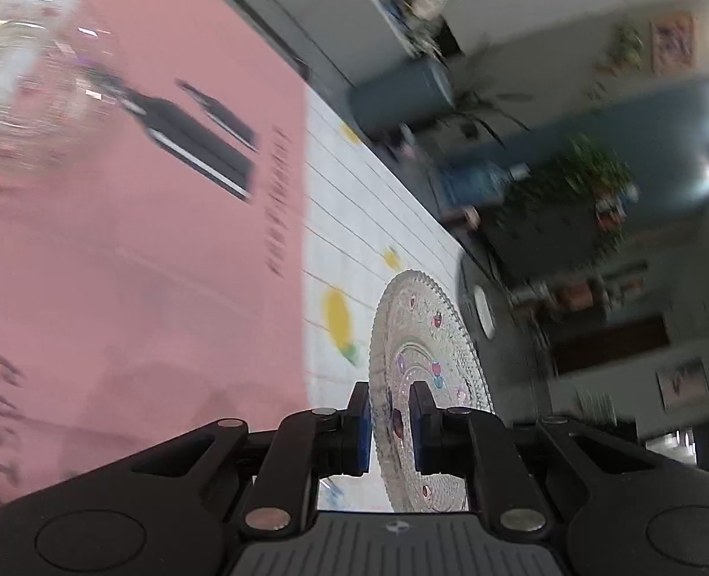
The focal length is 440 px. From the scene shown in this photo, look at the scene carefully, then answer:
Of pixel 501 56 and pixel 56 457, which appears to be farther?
pixel 501 56

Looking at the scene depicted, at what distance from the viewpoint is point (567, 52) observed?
182.4 centimetres

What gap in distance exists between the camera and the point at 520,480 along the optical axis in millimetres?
67

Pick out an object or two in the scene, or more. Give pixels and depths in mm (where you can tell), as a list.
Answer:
- pink mat [104, 279]: 205 mm
- clear patterned glass plate [424, 360]
- clear glass bowl [11, 93]

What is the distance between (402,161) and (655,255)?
363.3 cm

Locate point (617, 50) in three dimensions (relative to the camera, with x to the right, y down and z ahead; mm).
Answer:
(1375, -1298, 1760)

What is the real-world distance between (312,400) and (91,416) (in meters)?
0.191

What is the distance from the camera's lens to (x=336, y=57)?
160.6 centimetres

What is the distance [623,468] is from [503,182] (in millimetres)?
2767

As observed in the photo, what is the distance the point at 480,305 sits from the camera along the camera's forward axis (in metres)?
1.968

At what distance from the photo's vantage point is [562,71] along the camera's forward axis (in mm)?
1940

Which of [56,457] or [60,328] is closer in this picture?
[56,457]

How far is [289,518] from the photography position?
6.1 cm

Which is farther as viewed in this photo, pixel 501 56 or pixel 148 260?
pixel 501 56

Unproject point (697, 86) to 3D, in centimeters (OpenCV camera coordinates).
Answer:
(211.5, -129.5, 187.1)

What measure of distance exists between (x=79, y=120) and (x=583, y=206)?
3111 mm

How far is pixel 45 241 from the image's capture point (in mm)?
175

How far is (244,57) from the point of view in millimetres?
374
